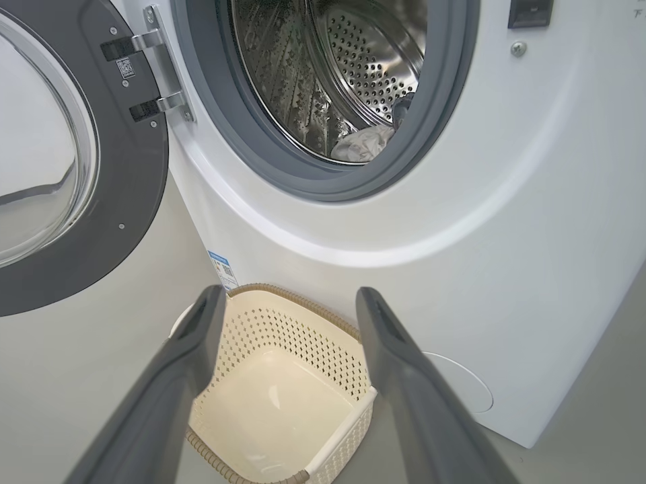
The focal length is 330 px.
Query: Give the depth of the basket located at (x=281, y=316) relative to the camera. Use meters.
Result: About 0.525 meters from the camera.
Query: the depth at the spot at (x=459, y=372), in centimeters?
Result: About 38.4 centimeters from the camera.
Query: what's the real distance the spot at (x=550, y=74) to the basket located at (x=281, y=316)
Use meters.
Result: About 0.437 meters.
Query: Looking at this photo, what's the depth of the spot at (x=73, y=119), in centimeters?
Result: 34.5 centimeters.
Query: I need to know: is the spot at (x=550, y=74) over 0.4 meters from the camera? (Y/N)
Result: N
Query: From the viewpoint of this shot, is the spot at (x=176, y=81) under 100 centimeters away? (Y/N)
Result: Y
